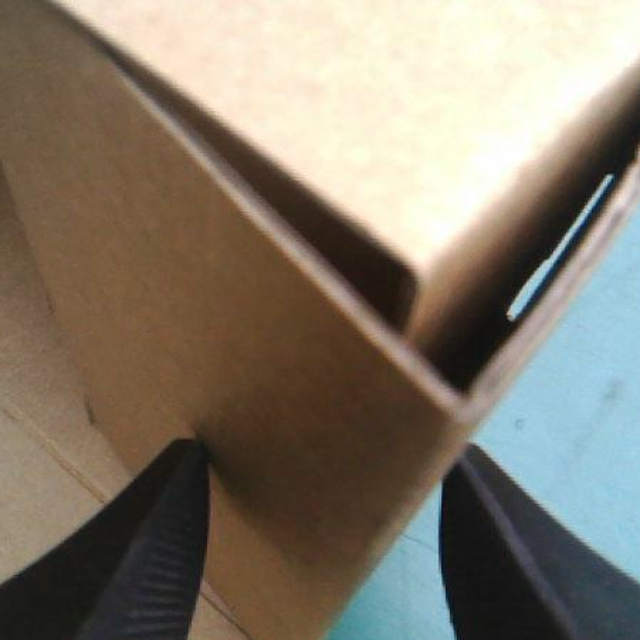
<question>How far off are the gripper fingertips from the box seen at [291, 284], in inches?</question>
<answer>Approximately 2.6in.</answer>
